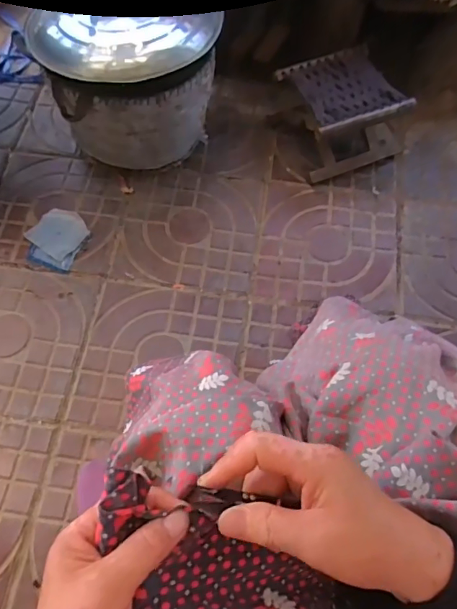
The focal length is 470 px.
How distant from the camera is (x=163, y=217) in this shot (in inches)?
42.66

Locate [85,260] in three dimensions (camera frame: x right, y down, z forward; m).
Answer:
(-0.311, -0.095, 1.024)

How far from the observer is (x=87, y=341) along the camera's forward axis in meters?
0.938

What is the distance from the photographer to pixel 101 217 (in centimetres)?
107.9

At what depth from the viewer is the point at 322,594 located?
1.116ft

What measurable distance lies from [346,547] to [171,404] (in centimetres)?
18.7

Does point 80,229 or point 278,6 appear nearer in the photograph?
point 80,229

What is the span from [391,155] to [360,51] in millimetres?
259

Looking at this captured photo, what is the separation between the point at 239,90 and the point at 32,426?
1005 mm

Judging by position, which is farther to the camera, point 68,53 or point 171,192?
point 171,192

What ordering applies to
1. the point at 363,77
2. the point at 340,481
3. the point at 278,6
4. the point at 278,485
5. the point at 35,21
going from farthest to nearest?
the point at 278,6
the point at 363,77
the point at 35,21
the point at 278,485
the point at 340,481

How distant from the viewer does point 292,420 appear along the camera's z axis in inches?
16.30

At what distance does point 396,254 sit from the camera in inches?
41.35

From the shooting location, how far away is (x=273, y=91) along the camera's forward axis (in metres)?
1.287

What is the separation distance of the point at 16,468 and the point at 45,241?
0.471 metres

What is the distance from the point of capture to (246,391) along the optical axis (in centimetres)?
39.7

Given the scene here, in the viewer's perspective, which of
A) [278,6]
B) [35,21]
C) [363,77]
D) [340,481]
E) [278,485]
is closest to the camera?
[340,481]

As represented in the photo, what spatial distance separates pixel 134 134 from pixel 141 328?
0.405 meters

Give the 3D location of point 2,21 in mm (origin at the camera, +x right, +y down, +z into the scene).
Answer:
(-673, -843, 1402)

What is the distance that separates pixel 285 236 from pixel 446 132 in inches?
22.21

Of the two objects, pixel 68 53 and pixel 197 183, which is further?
pixel 197 183

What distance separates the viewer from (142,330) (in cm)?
95.4

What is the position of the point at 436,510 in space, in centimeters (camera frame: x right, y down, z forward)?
(14.2, 14.1, 32.1)
